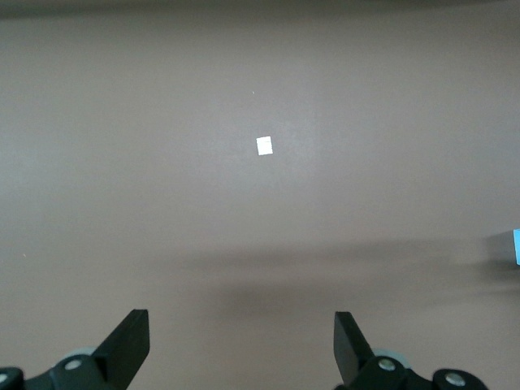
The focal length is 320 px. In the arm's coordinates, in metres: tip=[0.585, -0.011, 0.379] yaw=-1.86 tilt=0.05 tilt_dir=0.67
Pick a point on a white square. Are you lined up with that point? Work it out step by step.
White square: at (264, 144)
Spot straight below the gripper: (266, 221)
Offset right in the picture: about -0.002 m
Offset up in the picture: about 0.133 m
Picture right, in the arm's axes = (cos(yaw), sin(yaw)) = (cos(-1.86), sin(-1.86)) = (-0.285, -0.958)
Picture up, in the arm's axes = (-sin(yaw), cos(yaw)) = (0.958, -0.285)
Move = offset right * picture right + offset up * picture up = -0.002 * (-0.285, -0.958) + 0.133 * (0.958, -0.285) = (0.128, -0.036) m
New position = tip + move = (0.585, -0.011) + (0.128, -0.036) = (0.713, -0.047) m
Distance to move = sqrt(0.128^2 + (-0.036)^2) = 0.133 m
Lined up (within 0.02 m)? 0.133 >= 0.02, so no
